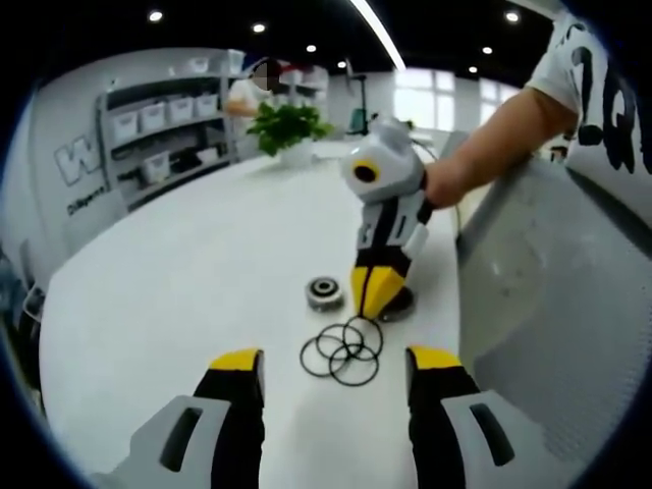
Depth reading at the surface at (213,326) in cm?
20.7
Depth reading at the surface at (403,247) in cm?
18.6
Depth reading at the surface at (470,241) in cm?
31.2
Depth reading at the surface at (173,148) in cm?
190.3
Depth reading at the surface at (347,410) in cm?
13.5
